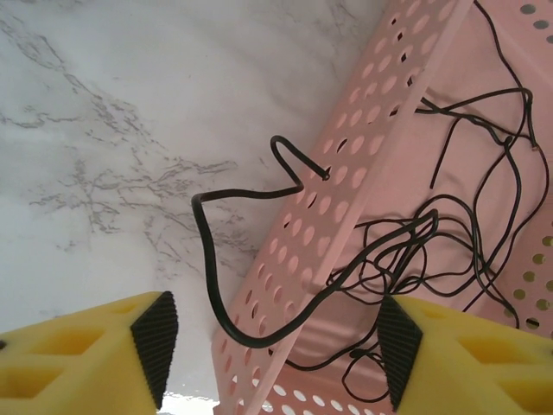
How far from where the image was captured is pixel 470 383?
0.183ft

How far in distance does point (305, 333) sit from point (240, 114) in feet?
0.461

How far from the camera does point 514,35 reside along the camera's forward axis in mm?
214

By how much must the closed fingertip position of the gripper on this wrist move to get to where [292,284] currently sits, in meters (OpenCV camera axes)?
(0.006, 0.001, 0.039)

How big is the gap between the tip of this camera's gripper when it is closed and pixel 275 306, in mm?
46

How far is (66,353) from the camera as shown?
71mm

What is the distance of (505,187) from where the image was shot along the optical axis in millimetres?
247

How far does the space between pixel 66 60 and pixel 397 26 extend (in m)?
0.157

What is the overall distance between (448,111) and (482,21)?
2.35 inches

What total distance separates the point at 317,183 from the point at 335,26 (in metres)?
0.094

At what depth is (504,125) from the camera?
23.5 centimetres

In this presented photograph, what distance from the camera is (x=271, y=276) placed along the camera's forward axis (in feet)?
0.531

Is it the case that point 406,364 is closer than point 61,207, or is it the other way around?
point 406,364

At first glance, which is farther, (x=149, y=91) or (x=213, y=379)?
(x=213, y=379)

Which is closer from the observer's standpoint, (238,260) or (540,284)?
(238,260)

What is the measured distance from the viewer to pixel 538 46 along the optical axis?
8.47 inches

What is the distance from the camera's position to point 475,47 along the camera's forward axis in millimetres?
214

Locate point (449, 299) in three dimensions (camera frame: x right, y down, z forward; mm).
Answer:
(130, 69, 249)

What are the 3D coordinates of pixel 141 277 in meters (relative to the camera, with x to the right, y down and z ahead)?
(-0.071, 0.038, 0.179)

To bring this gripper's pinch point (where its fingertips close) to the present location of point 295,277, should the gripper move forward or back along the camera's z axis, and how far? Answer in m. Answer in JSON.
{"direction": "forward", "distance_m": 0.039}

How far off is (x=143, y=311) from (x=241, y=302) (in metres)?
0.110

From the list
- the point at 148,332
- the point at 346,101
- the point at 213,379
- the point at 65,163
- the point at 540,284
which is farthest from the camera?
the point at 540,284

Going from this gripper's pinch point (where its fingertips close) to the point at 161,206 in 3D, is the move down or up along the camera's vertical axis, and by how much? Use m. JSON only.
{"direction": "up", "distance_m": 0.030}

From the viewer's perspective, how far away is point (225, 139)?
18.0 cm

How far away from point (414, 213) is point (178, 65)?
0.170 meters

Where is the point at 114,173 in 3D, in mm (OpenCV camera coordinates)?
(-79, -16, 165)

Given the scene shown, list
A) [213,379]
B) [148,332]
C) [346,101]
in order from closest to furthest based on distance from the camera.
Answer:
[148,332]
[346,101]
[213,379]
